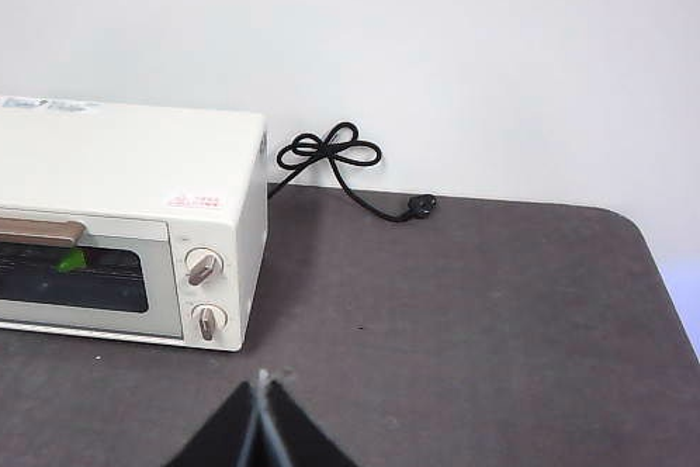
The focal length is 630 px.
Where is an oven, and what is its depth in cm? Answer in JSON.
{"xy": [83, 149], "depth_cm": 65.5}
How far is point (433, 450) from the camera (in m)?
0.63
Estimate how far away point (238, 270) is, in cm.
60.8
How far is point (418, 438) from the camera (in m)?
0.64
